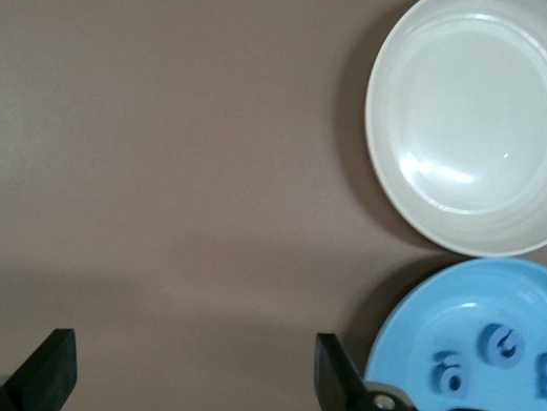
Left/right offset of the blue plate at x=428, y=331 with respect to the end effector? I need it in centimeters. Positive means right.
Answer: 16.4
Relative to the gripper's current aim, how far over and up or down is the beige plate at x=465, y=115? I need it in centimeters. Positive means right and up.
Answer: [19.4, 11.2]
How far forward must the end effector still travel before its fingertips come level with the beige plate at x=465, y=115? I need it in centimeters.
Answer: 15.1
Would the gripper still be short of the blue plate at x=428, y=331 after advancing 30cm in the direction it points?
Answer: no
